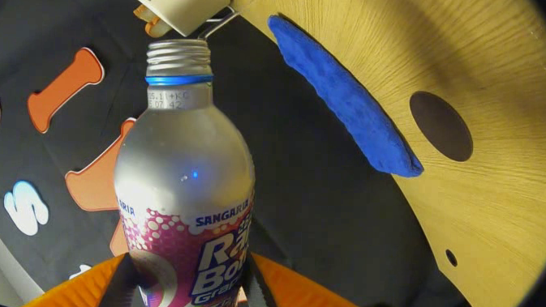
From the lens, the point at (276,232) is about 54.4 cm away.
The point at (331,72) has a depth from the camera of 32.8 cm.
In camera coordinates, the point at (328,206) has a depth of 54.1 cm.
